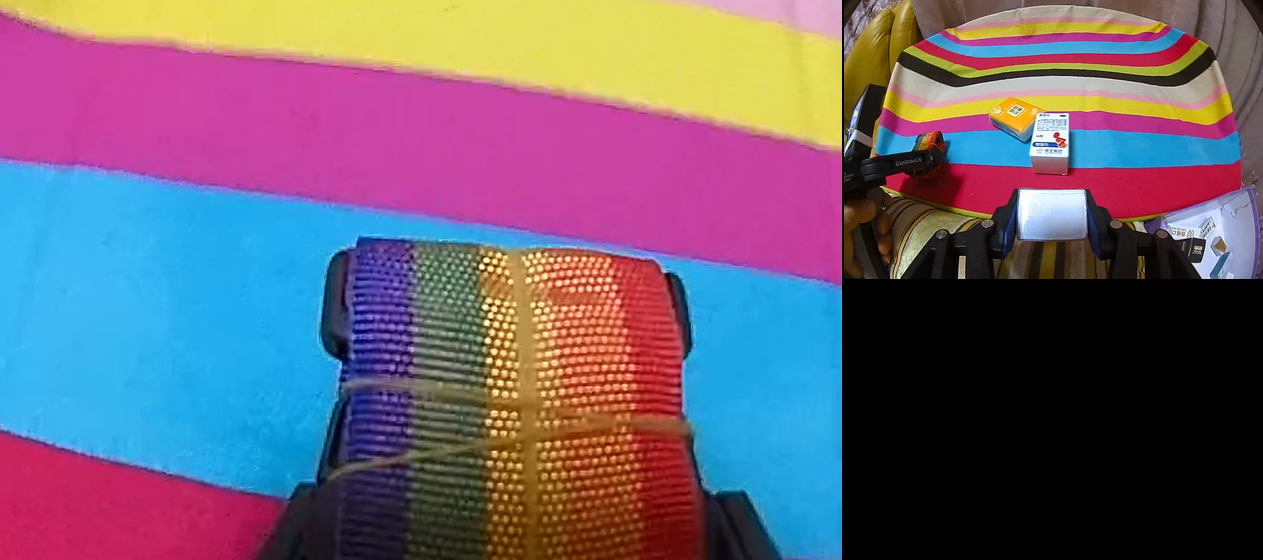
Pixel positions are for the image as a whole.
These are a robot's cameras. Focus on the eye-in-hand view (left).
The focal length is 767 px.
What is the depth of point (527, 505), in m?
0.096
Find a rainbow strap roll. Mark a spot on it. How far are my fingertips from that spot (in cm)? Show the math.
Where the fingertips would meet: at (521, 505), depth ≈ 13.1 cm
Rainbow strap roll: at (514, 473), depth ≈ 9.7 cm
Ahead = object depth - fingertip depth = 9.7 - 13.1 = -3.4 cm
Right of the fingertips ≈ -0.1 cm
Down from the fingertips ≈ -1.3 cm
Straight-line distance = √(ahead² + right² + down²) = √((-3.4)² + (-0.1)² + (-1.3)²) = 3.6 cm
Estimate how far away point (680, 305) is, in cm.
11.7
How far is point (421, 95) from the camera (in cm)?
17.6
